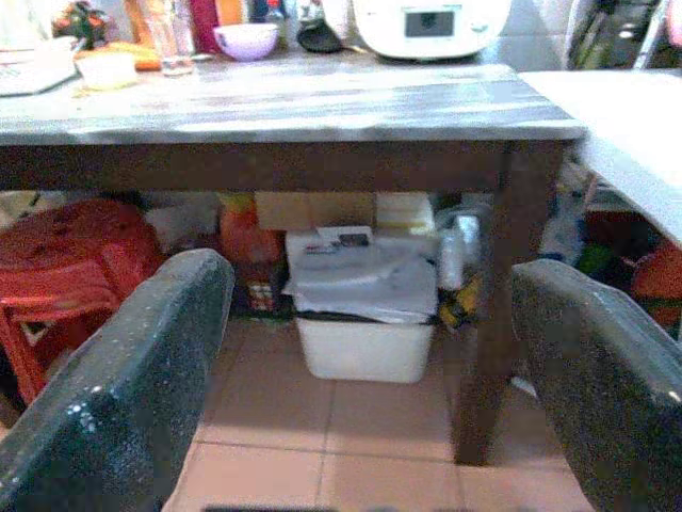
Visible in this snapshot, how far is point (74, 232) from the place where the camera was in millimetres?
848

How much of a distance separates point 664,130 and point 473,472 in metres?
0.718

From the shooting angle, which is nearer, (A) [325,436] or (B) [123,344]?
(B) [123,344]

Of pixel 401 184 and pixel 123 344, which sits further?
pixel 401 184

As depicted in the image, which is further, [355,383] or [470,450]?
[355,383]

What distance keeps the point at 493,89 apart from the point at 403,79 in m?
0.150

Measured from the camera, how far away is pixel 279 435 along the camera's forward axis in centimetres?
95.8

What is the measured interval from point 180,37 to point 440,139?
55.7 cm

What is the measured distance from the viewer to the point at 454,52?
2.531 feet

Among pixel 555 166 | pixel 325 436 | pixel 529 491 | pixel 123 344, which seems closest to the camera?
pixel 123 344

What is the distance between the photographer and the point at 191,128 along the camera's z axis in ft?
1.675

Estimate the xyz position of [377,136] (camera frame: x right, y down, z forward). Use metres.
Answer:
(0.041, -0.129, 0.492)

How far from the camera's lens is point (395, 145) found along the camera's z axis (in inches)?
19.87

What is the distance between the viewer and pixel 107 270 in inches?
31.50

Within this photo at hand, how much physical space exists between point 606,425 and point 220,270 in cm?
7.6

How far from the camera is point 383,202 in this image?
1.089 m

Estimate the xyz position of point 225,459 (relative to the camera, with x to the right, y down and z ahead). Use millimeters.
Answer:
(-247, 444, 920)

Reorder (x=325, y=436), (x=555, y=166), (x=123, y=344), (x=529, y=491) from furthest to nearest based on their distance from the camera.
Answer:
(x=325, y=436) → (x=529, y=491) → (x=555, y=166) → (x=123, y=344)

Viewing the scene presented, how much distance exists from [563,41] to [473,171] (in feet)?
2.467

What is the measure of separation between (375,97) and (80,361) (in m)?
0.591

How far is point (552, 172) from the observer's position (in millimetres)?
508

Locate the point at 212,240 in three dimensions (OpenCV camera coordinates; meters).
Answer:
(-0.367, -0.028, 1.233)

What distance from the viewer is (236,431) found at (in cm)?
97.2
